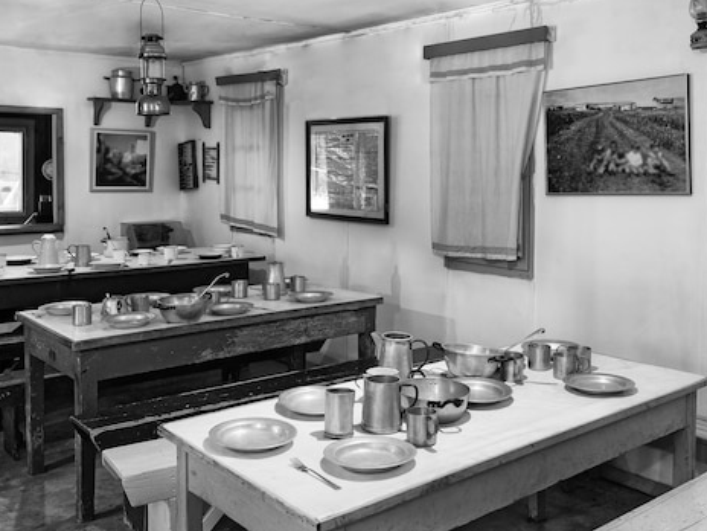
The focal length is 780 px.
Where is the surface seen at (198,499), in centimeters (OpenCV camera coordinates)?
(-54, 82, 276)

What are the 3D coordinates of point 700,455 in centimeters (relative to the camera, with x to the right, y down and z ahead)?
(171, 94, 378)

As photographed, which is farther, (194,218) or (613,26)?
(194,218)

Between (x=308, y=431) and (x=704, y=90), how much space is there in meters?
2.78

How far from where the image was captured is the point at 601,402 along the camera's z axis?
3082 mm

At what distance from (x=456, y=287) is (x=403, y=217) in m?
0.75

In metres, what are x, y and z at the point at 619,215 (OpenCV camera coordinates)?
(1.54, -0.29, 4.47)

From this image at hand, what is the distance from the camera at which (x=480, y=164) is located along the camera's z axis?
5.19m

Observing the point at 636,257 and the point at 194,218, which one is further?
the point at 194,218

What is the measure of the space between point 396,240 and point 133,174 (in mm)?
3690

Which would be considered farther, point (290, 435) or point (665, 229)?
point (665, 229)

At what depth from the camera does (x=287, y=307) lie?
4.97 metres

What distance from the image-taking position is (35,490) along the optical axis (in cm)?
441

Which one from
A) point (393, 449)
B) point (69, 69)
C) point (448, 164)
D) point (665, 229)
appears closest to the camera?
point (393, 449)

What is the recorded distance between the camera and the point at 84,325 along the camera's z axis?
14.1 feet

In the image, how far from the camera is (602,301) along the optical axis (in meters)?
4.60

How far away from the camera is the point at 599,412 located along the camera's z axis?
2.94 meters

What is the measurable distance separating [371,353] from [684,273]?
2242mm

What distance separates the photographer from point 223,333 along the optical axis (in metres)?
4.60

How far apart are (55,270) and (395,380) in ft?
12.8

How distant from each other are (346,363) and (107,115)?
459 centimetres

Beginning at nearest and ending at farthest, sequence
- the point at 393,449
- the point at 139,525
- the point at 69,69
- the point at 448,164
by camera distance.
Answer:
the point at 393,449, the point at 139,525, the point at 448,164, the point at 69,69

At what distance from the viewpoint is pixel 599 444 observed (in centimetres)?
297
